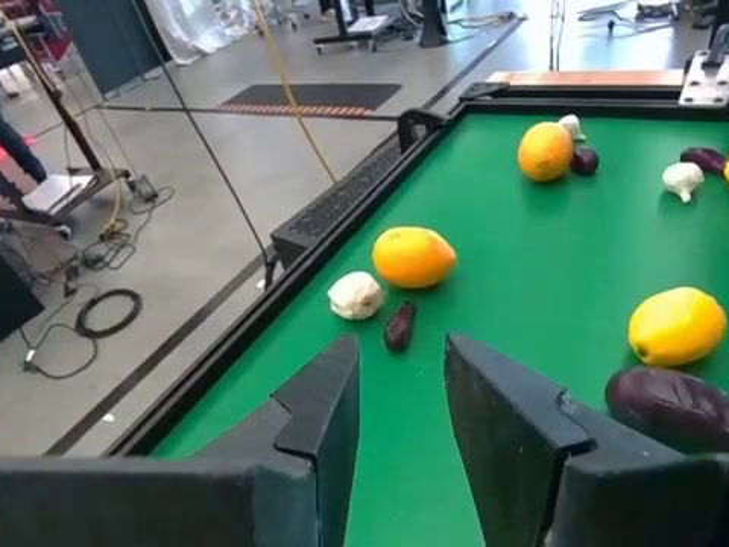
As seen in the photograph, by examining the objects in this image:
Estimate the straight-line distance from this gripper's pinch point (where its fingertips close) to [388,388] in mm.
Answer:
292

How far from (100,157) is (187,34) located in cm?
252.0

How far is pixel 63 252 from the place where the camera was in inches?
99.15

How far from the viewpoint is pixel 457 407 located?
0.10 meters

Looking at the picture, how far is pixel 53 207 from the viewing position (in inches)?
103.66

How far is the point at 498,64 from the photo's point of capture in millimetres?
3318

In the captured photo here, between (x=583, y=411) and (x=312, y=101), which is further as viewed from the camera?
(x=312, y=101)

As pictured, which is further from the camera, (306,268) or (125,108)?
(125,108)

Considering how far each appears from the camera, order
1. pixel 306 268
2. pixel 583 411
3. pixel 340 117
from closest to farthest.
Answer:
pixel 583 411 → pixel 306 268 → pixel 340 117

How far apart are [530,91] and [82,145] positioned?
2917 millimetres

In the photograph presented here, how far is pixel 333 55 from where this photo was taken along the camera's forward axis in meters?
4.32

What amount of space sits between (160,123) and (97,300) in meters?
2.21

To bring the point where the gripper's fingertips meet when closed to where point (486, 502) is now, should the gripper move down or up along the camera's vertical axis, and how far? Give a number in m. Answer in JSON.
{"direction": "down", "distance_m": 0.018}

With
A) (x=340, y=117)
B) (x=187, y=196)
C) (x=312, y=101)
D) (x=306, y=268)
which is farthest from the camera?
(x=312, y=101)

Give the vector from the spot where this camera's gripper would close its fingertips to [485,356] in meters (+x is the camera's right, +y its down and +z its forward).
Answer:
(0.014, -0.005, -0.017)

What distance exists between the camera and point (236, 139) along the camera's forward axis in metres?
3.30

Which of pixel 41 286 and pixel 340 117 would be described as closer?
pixel 41 286

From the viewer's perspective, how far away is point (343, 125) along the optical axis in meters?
3.07

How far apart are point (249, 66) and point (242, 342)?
4.75 meters

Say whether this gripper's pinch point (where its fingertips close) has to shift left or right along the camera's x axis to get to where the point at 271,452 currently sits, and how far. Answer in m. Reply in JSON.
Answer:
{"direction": "left", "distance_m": 0.020}

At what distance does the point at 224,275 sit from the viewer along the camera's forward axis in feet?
6.83

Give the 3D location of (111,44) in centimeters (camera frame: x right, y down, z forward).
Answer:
(-235.8, -213.0, 453.4)

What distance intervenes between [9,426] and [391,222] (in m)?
1.75

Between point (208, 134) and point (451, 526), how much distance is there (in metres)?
3.55

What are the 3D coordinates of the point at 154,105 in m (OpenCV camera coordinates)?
(-1.875, -1.494, 4.349)

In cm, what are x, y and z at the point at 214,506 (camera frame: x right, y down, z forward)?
(-1.1, 1.7, 3.4)

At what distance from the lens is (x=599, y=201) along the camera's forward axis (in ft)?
1.71
